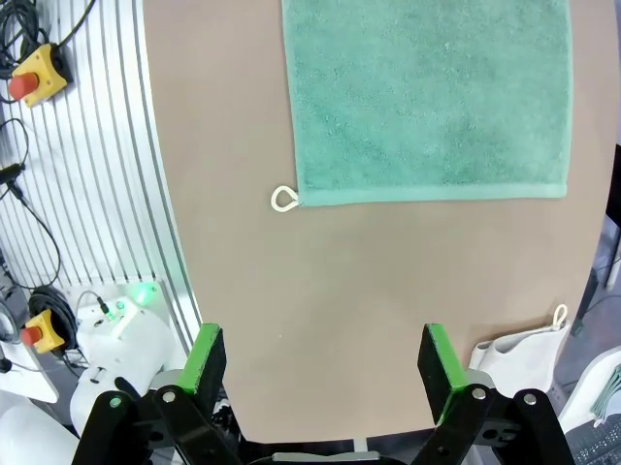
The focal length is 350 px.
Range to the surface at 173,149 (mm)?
Approximately 358 millimeters
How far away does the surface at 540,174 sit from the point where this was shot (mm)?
Approximately 370 millimeters
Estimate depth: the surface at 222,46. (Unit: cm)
Approximately 31.2 centimeters
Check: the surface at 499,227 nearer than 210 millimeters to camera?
No
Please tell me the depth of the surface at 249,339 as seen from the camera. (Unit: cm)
Approximately 46.8 centimeters
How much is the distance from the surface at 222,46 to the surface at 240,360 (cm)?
Approximately 41.1 centimeters
